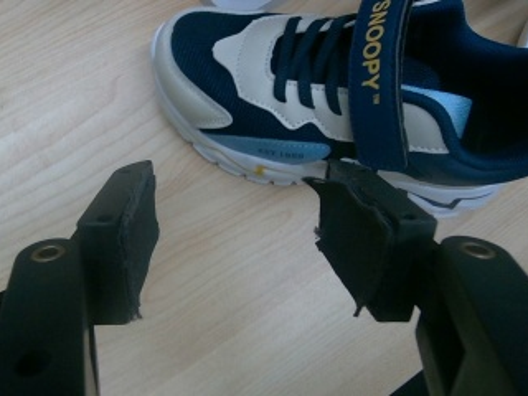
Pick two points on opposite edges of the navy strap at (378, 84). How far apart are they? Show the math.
Real size ≈ 2.0 cm
Edge pixels: (348, 84), (399, 85)
Size in pixels = sqrt((399 - 348)^2 + (85 - 84)^2) = 51 px
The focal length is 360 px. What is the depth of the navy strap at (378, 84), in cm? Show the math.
Distance = focal length * real size / size in pixels = 360 * 2.0 / 51 = 14.1 cm
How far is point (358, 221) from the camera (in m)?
0.090
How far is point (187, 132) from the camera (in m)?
0.216
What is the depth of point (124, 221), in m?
0.081
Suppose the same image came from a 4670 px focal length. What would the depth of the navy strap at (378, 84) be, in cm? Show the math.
Distance = focal length * real size / size in pixels = 4670 * 2.0 / 51 = 183.1 cm
